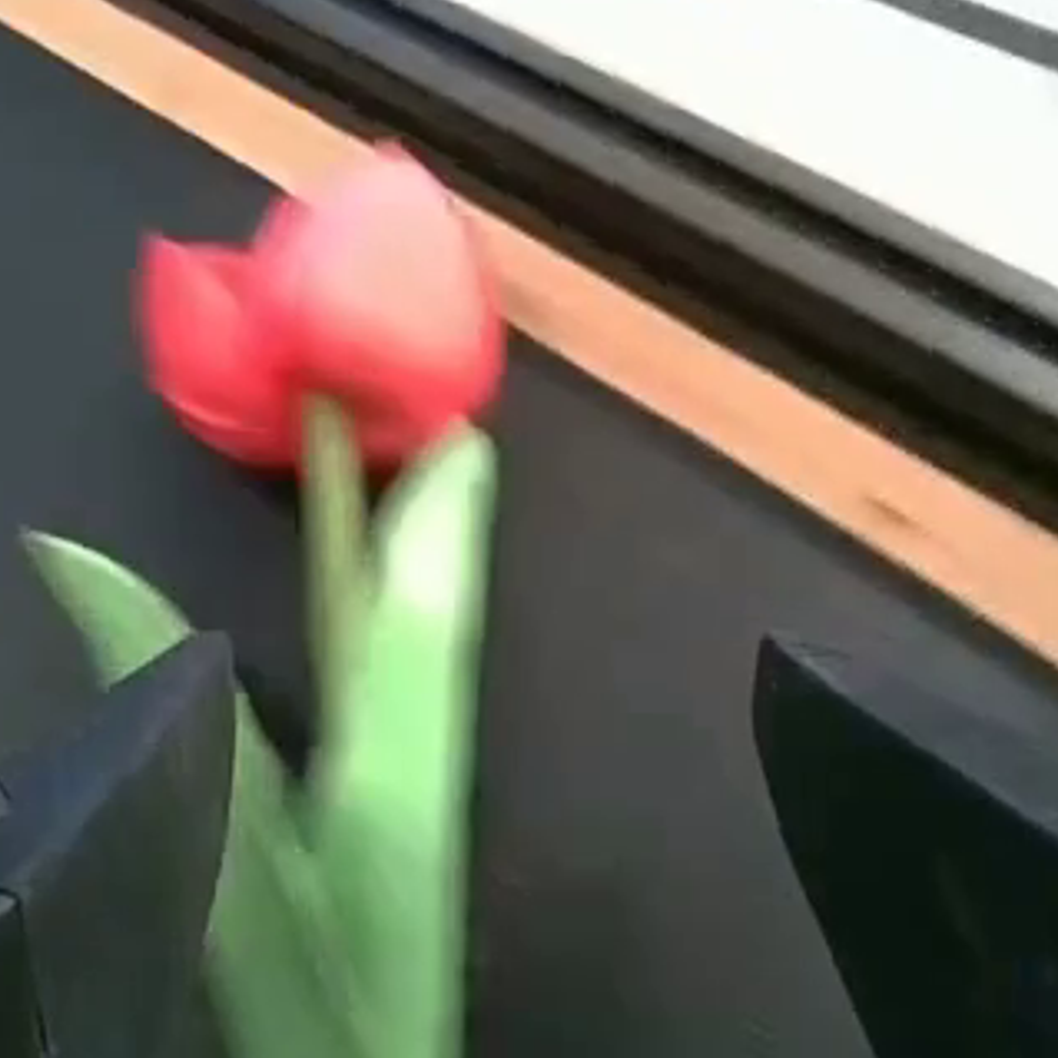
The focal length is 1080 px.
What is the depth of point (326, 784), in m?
0.125
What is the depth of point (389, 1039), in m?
0.113
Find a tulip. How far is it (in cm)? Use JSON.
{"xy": [330, 316], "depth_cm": 14.2}
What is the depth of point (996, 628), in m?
0.146
